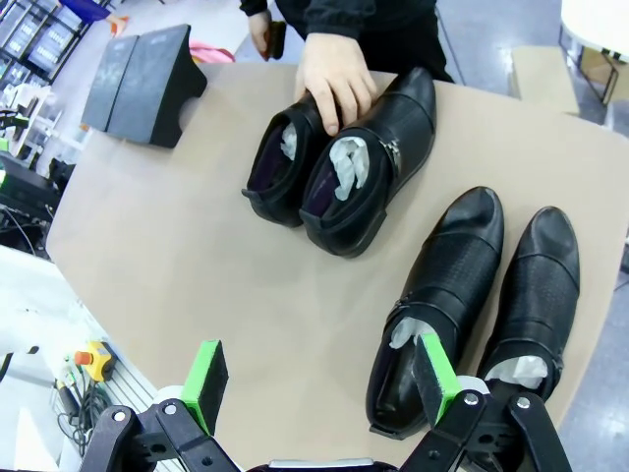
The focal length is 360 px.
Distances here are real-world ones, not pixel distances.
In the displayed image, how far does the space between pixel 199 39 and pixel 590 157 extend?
2880 millimetres

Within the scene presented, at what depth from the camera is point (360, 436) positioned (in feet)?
1.196

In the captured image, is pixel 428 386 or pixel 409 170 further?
pixel 409 170

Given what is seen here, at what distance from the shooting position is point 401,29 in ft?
2.068

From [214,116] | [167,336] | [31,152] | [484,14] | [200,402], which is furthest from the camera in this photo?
[31,152]

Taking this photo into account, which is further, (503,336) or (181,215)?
(181,215)

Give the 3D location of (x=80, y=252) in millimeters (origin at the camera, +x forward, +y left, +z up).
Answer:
(722, 559, -19)

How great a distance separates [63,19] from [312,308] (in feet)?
19.477

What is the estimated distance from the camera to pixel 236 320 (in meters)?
0.478

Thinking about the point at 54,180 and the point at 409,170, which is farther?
the point at 54,180

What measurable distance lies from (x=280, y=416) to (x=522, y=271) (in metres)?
0.327

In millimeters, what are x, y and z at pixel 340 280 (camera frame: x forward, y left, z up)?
(428, -31, -44)

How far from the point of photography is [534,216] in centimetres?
32.0

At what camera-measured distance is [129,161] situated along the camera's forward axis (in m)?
0.718

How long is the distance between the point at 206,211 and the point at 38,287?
1.924m

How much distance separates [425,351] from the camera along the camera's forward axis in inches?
4.75

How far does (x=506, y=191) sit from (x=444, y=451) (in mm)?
367

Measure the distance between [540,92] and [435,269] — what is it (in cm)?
112.6

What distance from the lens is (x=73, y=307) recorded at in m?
0.896

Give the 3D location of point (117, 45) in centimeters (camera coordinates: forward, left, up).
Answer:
(72.9, 51.6, 52.0)

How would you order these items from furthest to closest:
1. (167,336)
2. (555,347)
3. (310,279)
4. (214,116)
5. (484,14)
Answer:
(484,14)
(214,116)
(167,336)
(310,279)
(555,347)

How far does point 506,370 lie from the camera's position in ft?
0.833

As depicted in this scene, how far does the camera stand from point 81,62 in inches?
146.08
